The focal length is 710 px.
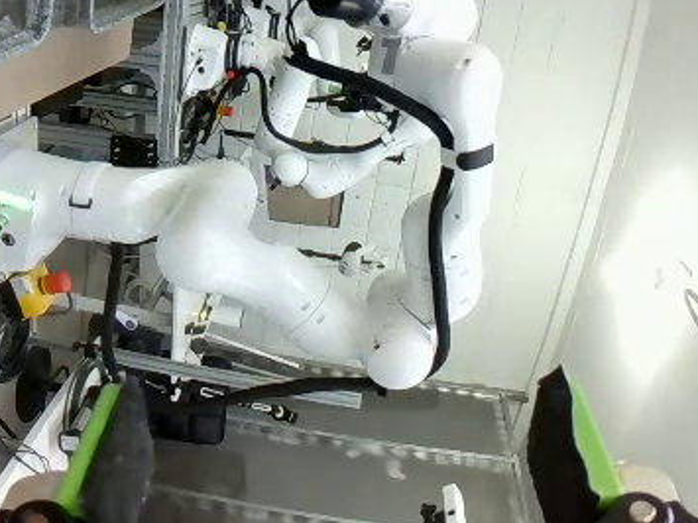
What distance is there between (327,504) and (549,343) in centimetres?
173.3

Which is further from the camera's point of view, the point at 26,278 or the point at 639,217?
the point at 639,217

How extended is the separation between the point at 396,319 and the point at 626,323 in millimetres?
2591

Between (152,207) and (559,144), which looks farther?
(559,144)

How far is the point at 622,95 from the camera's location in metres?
3.705

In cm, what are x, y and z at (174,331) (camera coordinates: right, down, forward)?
(-57.2, 23.4, 229.6)

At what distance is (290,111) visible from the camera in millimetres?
1959

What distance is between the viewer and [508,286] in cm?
414.1

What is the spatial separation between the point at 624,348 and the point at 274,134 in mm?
2067

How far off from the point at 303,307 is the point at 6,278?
471 mm

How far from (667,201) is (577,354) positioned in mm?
1105

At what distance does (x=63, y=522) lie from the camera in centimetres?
9.6

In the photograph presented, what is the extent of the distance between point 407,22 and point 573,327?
11.177 ft

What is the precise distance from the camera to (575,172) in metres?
3.876

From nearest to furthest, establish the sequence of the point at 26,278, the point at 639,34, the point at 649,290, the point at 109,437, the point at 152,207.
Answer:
the point at 109,437 < the point at 152,207 < the point at 26,278 < the point at 649,290 < the point at 639,34

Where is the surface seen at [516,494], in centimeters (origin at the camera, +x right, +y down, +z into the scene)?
(90.5, 125.6, 364.7)

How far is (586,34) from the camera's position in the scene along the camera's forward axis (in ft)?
11.846

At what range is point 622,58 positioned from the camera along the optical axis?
3.641 m

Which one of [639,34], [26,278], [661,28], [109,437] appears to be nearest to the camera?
[109,437]

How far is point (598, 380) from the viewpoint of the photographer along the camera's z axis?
3.394m

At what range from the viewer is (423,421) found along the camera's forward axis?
4022 millimetres

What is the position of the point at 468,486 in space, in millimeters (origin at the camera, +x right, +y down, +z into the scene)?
(646, 1201, 3655)

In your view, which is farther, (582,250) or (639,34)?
(582,250)
